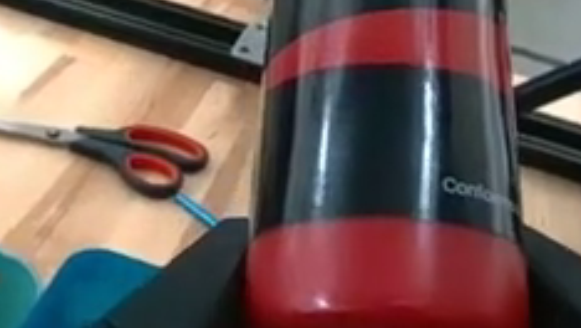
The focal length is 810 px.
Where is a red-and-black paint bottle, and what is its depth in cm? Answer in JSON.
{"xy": [386, 272], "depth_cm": 7.9}
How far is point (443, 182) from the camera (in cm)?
8.4
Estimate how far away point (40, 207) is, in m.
0.548
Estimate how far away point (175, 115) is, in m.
0.675
